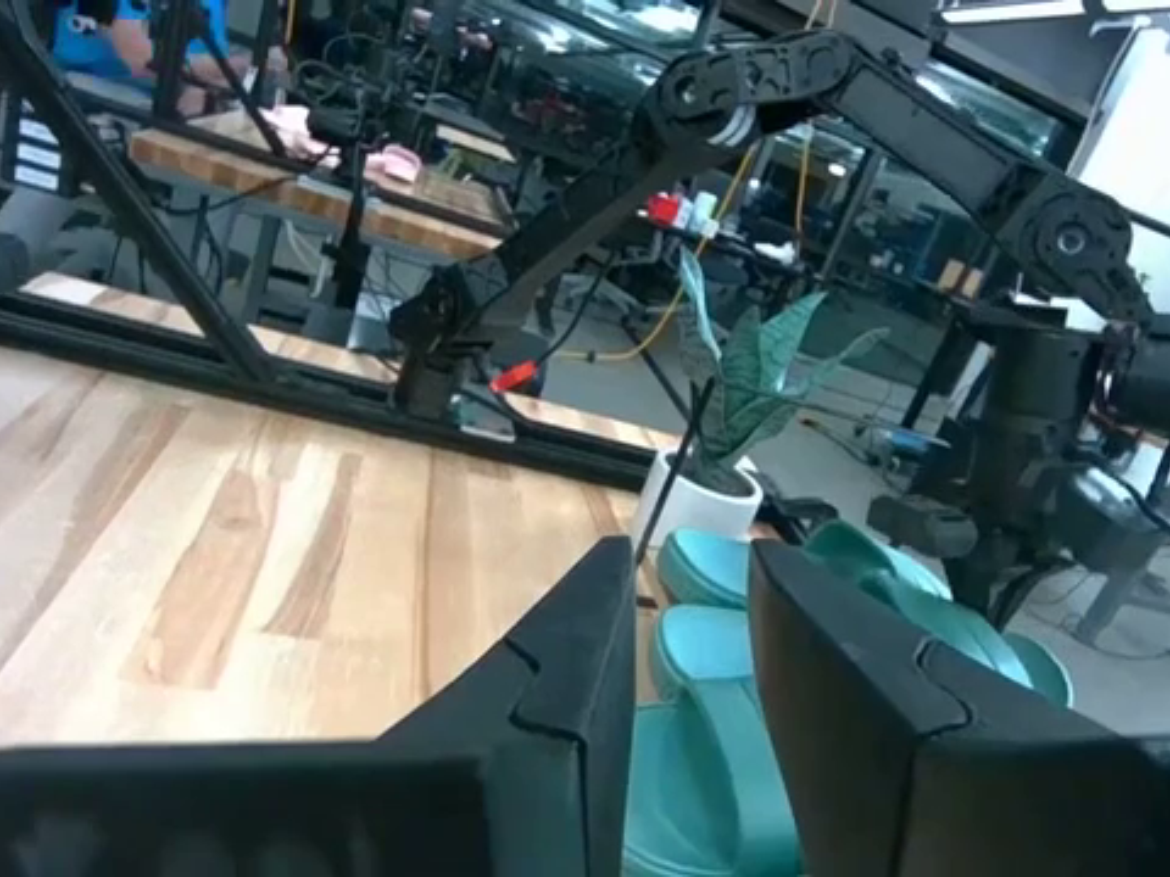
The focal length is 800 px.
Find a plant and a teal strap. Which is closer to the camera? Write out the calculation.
Plant: pixel (754, 400), depth ≈ 61.5 cm
Teal strap: pixel (727, 705), depth ≈ 34.7 cm
Comparison: 34.7 < 61.5
Answer: teal strap
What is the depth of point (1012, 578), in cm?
47.2
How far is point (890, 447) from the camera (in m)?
4.004
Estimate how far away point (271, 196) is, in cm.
151.5
